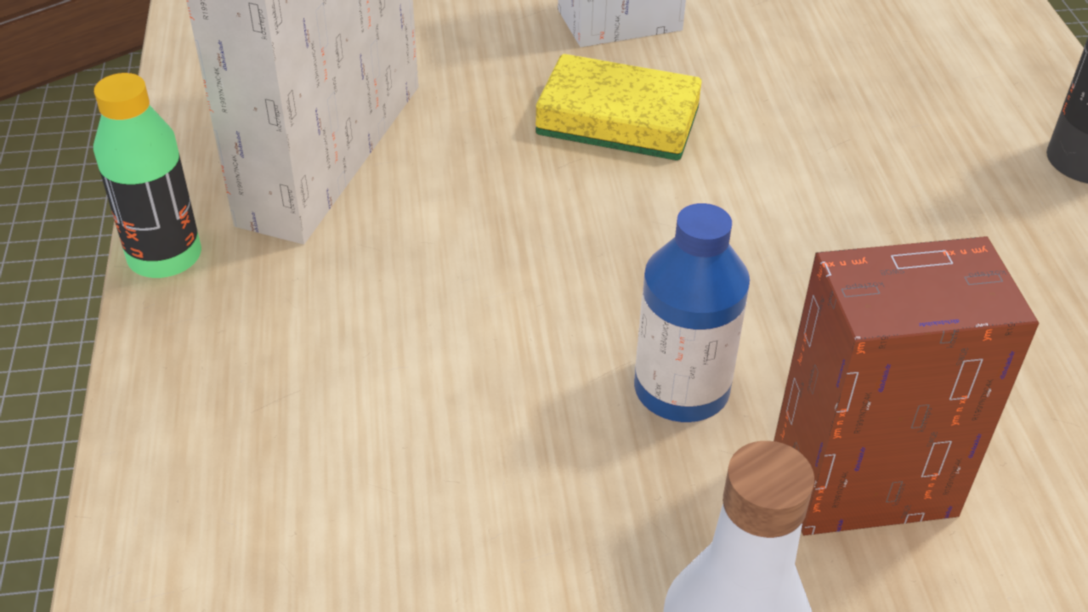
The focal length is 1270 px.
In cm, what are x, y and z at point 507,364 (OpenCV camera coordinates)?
(-2.3, 3.6, 79.2)

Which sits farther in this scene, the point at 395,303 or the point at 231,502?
the point at 395,303

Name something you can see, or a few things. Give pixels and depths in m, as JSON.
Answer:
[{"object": "sponge", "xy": [619, 106], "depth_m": 0.938}]

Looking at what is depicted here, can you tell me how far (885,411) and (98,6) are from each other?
7.099 ft

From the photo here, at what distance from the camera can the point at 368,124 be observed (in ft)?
3.024

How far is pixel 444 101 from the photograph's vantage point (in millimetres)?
987

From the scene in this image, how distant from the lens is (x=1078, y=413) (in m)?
0.769

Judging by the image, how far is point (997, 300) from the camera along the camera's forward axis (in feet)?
2.009

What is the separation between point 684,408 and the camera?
751 millimetres

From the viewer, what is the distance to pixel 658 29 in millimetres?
1054

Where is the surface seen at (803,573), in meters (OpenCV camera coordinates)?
(0.140, 0.145, 0.686)

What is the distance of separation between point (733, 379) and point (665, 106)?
24.8 centimetres

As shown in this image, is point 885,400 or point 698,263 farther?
point 698,263

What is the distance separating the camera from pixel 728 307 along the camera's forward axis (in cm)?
69.8

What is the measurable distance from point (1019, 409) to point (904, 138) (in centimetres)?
26.9

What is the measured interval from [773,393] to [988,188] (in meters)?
0.270

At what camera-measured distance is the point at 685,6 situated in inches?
42.91

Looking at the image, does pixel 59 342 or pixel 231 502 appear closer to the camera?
pixel 231 502
